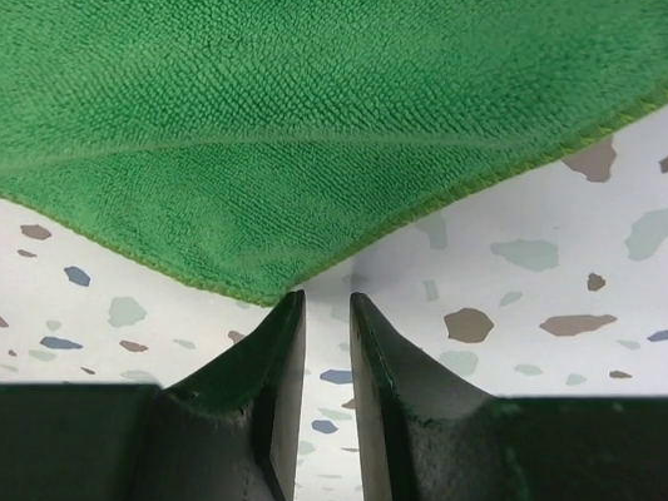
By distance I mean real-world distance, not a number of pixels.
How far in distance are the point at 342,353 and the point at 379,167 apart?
0.09 meters

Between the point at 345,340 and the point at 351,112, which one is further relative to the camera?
the point at 345,340

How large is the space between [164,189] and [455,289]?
0.09 metres

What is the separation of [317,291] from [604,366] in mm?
111

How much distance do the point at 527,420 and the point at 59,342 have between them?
0.20 meters

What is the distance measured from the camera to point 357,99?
0.317ft

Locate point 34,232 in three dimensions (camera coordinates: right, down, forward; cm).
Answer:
(-8.6, -0.5, 14.0)

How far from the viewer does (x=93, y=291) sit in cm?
16.1

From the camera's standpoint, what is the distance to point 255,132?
0.10 meters

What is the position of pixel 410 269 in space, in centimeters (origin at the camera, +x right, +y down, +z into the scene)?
(2.2, 0.6, 14.4)

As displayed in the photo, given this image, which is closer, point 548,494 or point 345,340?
point 548,494

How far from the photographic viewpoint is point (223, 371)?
0.278 feet

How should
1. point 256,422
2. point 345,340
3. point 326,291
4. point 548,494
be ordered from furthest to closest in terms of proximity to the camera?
point 345,340
point 326,291
point 256,422
point 548,494

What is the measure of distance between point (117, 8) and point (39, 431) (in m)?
0.08

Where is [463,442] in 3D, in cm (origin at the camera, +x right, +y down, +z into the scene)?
(0.9, 1.3, 3.4)

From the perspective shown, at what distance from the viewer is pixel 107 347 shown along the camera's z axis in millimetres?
188

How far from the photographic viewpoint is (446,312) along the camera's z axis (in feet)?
0.52

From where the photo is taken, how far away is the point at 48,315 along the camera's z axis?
0.567ft

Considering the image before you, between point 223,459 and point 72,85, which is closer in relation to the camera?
point 223,459

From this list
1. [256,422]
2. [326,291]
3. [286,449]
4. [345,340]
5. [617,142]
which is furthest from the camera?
[345,340]

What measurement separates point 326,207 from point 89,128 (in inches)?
2.21

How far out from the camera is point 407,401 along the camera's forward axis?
0.228ft

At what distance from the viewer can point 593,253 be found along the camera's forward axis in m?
0.14
